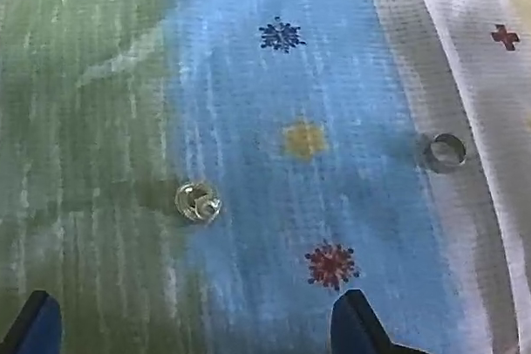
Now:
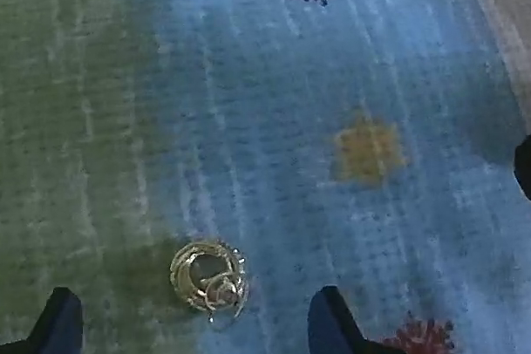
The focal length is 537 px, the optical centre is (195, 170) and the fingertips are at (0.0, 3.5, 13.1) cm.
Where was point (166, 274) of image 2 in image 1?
[172, 197]
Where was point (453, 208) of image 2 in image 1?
[358, 180]
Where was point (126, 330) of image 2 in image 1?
[145, 226]
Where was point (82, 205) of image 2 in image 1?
[125, 153]
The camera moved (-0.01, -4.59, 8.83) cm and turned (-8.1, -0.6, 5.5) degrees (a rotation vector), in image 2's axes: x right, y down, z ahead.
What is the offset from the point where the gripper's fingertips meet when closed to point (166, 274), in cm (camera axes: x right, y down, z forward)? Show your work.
Match in image 1: (172, 197)
Lens distortion: small
Corrected for the turn = (172, 197) rotated by (8.1, 0.6, -5.5) degrees = (177, 123)
Parallax in y = 123 - 274 = -151 px
Pixels from centre = 123 - 170 = -47 px
Depth = (focal length * move down - pixels from centre * move ahead) / parallax = (537 * (-4.59) - (-47) * 8.83) / (-151) = (-2464.83 - (-415.01)) / (-151) = -2049.82 / (-151) = 13.6 cm
Right of the camera = (x - centre x) * depth / focal length = (166 - 195) * 13.6 / 537 = -0.7 cm
Down from the camera = (y - centre y) * depth / focal length = (274 - 170) * 13.6 / 537 = 2.6 cm
From the fingertips = (right, down, depth) - fingertips = (-0.7, 2.6, 13.6) - (0.0, 3.5, 13.1) = (-0.7, -0.9, 0.5) cm
If I closed now, would that point be between the fingertips? maybe
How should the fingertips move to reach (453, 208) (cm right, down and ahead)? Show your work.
Match in image 1: (358, 180)
Lens distortion: noticeable, but triangulation still works here
Corrected for the turn = (358, 180) rotated by (8.1, 0.6, -5.5) degrees = (362, 88)
Parallax in y = 88 - 208 = -120 px
Pixels from centre = 88 - 170 = -82 px
Depth = (focal length * move down - pixels from centre * move ahead) / parallax = (537 * (-4.59) - (-82) * 8.83) / (-120) = (-2464.83 - (-724.06)) / (-120) = -1740.77 / (-120) = 14.5 cm
Right of the camera ≈ 7.6 cm
Down from the camera ≈ 1.1 cm
From the fingertips = (right, down, depth) - fingertips = (7.6, 1.1, 14.5) - (0.0, 3.5, 13.1) = (7.6, -2.4, 1.4) cm
If I closed now, would that point be between the fingertips? no
